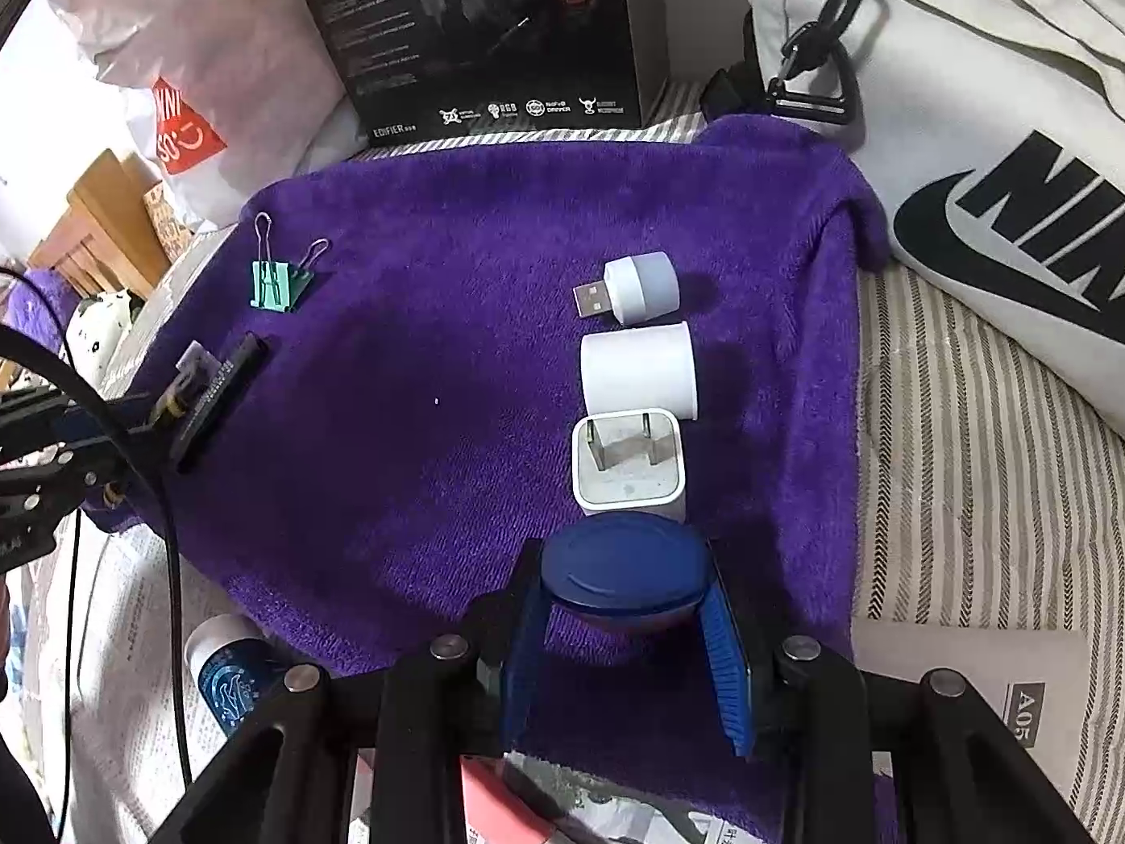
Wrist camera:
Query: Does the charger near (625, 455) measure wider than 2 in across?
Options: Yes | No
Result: No
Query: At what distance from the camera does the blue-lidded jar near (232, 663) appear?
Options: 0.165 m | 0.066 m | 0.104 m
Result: 0.104 m
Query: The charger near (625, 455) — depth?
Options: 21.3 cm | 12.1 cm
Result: 12.1 cm
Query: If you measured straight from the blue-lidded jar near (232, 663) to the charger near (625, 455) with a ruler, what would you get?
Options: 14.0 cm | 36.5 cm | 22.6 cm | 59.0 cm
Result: 14.0 cm
